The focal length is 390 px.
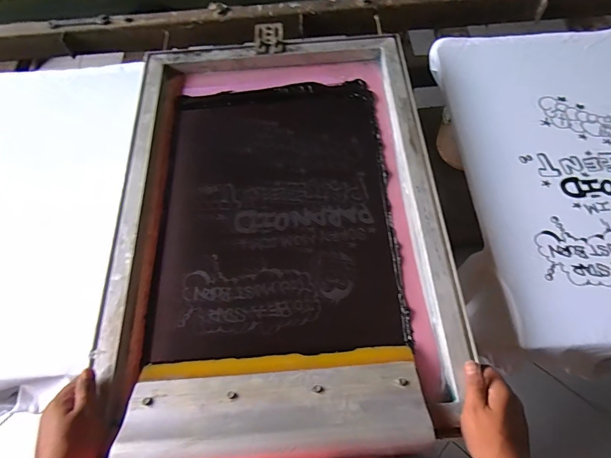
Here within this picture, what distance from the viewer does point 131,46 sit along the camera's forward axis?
2.688 ft

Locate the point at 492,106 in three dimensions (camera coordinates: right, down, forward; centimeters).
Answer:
(33.4, -21.7, 68.9)

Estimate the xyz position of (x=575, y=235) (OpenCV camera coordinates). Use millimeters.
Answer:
(402, 10, 562)

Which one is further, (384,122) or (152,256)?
(384,122)

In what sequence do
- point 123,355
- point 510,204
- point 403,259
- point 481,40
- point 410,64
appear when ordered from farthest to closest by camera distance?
1. point 410,64
2. point 481,40
3. point 510,204
4. point 403,259
5. point 123,355

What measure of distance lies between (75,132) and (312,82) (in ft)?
1.763

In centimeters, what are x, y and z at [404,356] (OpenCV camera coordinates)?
(12.0, 15.5, 45.6)

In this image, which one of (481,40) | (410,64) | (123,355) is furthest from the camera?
(410,64)

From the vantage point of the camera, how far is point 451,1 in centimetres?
77.9

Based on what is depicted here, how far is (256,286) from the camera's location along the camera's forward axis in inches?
20.83

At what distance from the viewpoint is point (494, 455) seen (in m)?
0.365

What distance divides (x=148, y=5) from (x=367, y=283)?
0.801 m

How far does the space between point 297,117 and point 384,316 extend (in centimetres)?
36.4

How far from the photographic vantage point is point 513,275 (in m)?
0.537

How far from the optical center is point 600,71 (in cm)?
70.9

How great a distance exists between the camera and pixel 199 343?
0.489 m

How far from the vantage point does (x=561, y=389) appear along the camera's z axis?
135.7 centimetres

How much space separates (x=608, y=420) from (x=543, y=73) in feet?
4.023

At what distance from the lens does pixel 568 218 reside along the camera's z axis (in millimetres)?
577

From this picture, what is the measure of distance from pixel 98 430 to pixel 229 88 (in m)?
0.572

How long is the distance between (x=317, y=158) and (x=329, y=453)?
422 millimetres

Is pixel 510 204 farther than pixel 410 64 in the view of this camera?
No

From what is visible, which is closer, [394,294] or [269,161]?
[394,294]
